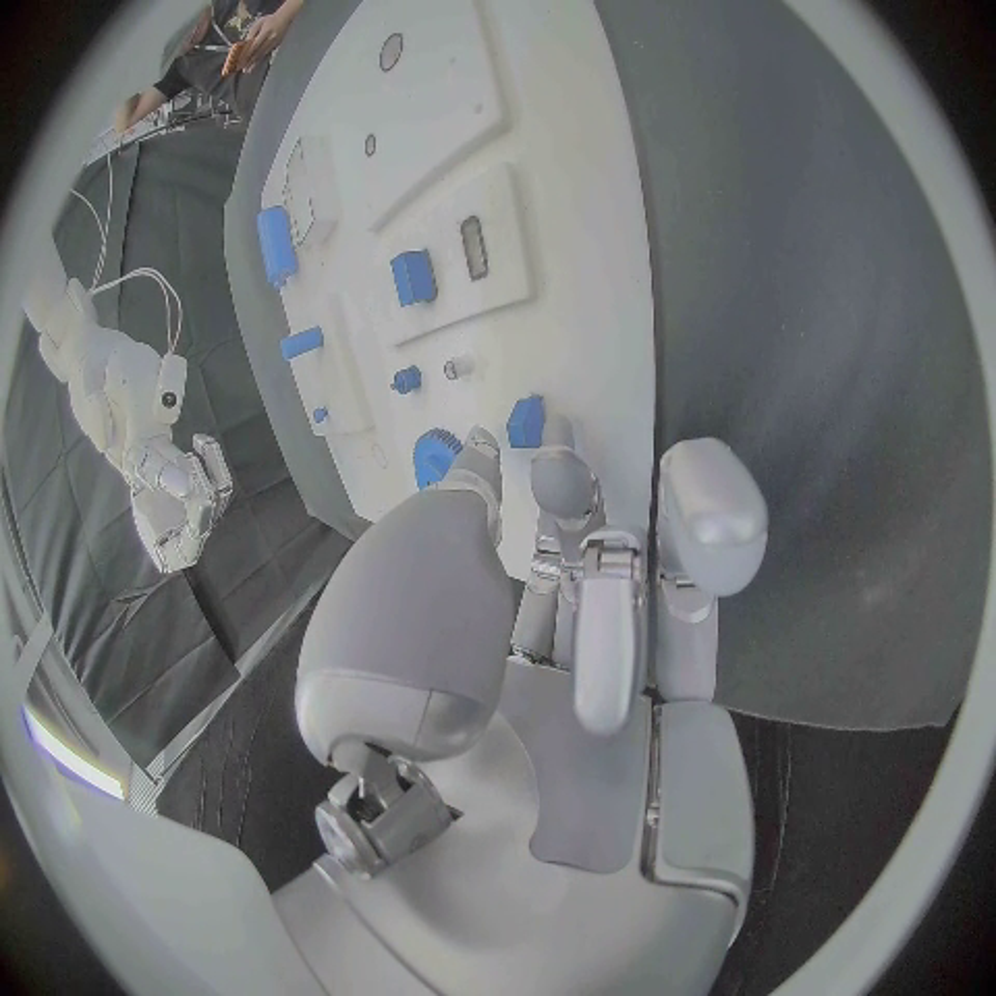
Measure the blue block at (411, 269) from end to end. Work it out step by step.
Real size ≈ 2.3 cm
Opposite edges: (408, 251), (419, 302)
Size in the image = √((419 - 408)² + (302 - 251)²) = 52 px
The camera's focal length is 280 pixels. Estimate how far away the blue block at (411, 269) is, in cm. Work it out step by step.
Depth = focal length × real size / size in the image = 280 × 2.3 / 52 = 12.4 cm
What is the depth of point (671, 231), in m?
0.08
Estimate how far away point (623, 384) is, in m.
0.12
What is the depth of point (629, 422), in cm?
12.4
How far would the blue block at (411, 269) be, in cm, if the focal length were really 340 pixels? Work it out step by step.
Depth = focal length × real size / size in the image = 340 × 2.3 / 52 = 15.0 cm
